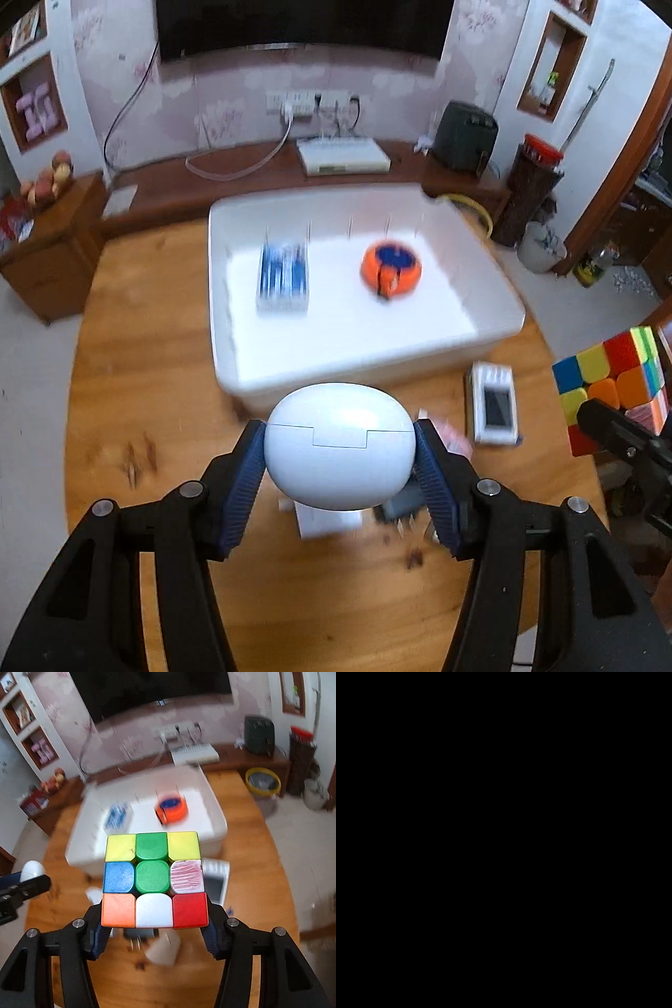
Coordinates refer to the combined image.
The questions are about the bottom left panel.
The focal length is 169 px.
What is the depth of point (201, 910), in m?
0.076
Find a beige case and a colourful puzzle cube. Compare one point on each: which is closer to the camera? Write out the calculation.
Beige case: at (163, 952), depth ≈ 21.9 cm
Colourful puzzle cube: at (154, 880), depth ≈ 8.4 cm
Depths: 8.4 < 21.9
Answer: colourful puzzle cube
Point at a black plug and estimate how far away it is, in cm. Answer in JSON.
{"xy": [140, 934], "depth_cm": 24.7}
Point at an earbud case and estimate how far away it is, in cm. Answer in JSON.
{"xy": [31, 870], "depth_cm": 14.3}
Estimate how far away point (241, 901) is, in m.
0.253
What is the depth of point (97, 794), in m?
0.439
